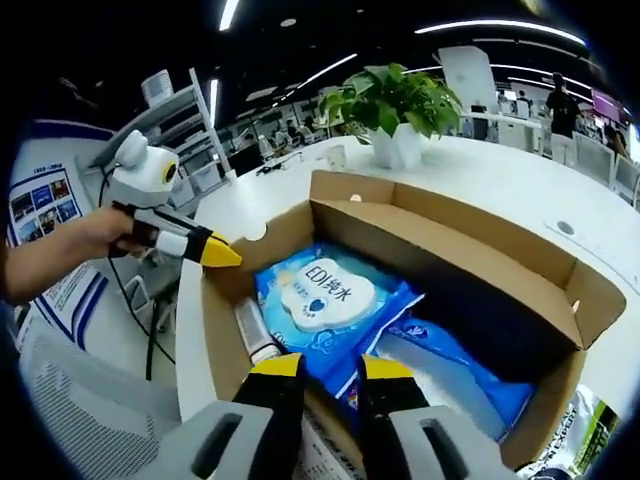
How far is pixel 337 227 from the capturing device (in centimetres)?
22.3

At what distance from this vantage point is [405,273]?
0.510ft

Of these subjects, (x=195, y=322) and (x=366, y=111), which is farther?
(x=366, y=111)

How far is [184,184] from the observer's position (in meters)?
1.636

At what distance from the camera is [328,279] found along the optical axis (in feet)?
0.676

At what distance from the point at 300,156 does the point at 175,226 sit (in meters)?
0.881

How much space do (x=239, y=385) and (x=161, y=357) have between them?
1.673 meters

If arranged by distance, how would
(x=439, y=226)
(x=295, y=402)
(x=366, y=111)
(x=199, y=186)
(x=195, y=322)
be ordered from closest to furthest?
(x=295, y=402) → (x=439, y=226) → (x=195, y=322) → (x=366, y=111) → (x=199, y=186)

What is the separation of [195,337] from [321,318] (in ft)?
0.694

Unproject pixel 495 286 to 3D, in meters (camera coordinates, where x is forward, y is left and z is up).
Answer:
(0.088, -0.090, -0.016)

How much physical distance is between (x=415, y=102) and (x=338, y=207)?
39.5 cm

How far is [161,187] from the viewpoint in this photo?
163 mm

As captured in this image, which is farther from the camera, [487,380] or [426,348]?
[426,348]

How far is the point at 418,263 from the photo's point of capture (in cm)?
13.9

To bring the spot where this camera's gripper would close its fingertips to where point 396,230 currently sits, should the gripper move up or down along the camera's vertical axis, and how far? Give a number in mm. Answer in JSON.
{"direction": "up", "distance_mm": 75}

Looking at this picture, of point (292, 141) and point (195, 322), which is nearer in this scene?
point (195, 322)

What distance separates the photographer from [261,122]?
510.7cm

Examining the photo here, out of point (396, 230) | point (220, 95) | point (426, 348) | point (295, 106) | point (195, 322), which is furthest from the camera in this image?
point (295, 106)

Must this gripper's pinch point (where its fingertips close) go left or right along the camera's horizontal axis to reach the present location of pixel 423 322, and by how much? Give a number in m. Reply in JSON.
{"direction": "right", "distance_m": 0.051}

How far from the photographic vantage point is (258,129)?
5.201 m

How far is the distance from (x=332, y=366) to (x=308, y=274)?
0.390ft

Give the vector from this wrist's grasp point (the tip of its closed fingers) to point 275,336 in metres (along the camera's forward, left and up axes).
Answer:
(0.047, 0.059, -0.016)

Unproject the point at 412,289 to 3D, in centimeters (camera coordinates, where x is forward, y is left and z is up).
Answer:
(14.4, -6.0, -2.4)

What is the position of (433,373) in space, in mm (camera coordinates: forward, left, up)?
(102, -62, -70)

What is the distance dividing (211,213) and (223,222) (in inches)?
9.00

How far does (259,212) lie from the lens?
54.8 cm

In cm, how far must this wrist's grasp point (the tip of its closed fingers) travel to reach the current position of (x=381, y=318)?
2.8
